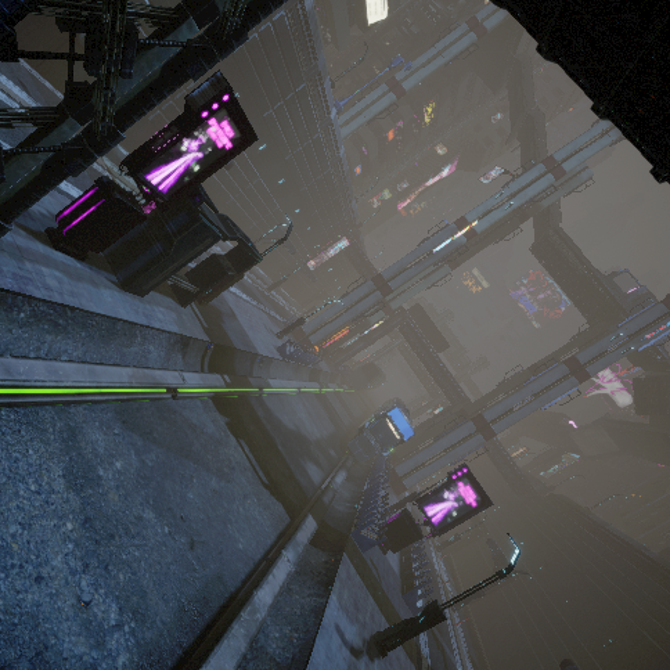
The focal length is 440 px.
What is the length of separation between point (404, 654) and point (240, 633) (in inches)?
409

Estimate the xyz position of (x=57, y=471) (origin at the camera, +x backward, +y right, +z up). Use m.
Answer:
(-8.21, -5.50, -2.69)

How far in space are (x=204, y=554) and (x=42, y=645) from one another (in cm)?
508

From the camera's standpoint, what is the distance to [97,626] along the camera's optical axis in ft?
23.1

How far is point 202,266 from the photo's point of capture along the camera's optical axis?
17.7 m

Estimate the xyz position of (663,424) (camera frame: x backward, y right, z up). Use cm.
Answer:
(-5059, 3482, -965)

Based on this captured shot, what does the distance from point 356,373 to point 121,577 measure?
59434 millimetres

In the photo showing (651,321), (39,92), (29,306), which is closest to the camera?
(29,306)

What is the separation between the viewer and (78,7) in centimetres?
708

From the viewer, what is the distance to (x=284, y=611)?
12.3m

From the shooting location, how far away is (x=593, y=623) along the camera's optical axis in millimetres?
29432

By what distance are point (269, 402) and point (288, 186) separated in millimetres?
23574

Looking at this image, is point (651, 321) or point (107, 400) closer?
point (107, 400)

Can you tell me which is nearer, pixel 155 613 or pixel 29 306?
pixel 155 613

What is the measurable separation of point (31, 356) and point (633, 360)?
2356 inches

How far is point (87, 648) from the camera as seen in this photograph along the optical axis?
6658 millimetres

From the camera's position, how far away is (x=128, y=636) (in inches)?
294

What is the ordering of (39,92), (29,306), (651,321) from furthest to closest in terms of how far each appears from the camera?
(651,321)
(39,92)
(29,306)

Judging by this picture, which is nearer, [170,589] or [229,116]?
[170,589]

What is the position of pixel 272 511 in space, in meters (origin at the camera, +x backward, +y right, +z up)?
(-16.31, -2.44, -6.63)

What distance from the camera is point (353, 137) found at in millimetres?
64052

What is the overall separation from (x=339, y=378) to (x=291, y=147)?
35.8 meters

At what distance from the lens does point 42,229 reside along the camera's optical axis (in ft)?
36.4
